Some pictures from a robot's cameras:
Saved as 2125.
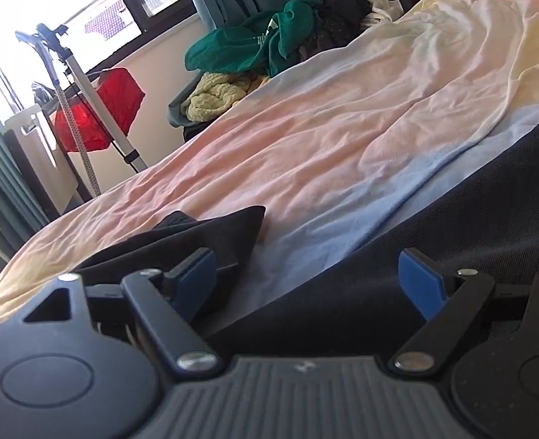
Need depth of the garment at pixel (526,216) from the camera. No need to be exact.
about 8 in
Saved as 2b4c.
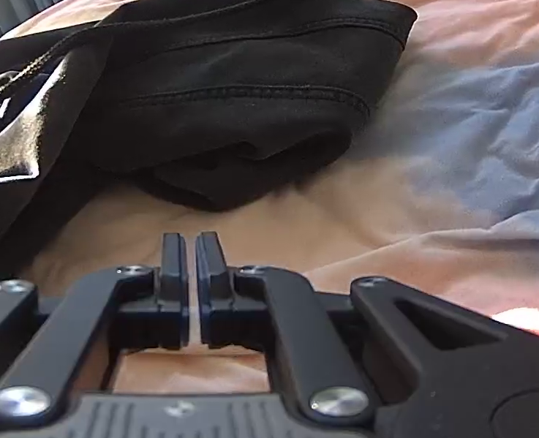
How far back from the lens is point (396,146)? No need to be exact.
about 13 in
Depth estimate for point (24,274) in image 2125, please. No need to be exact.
about 23 in
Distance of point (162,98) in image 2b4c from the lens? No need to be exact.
about 13 in
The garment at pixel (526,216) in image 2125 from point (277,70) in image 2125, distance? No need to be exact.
about 49 in
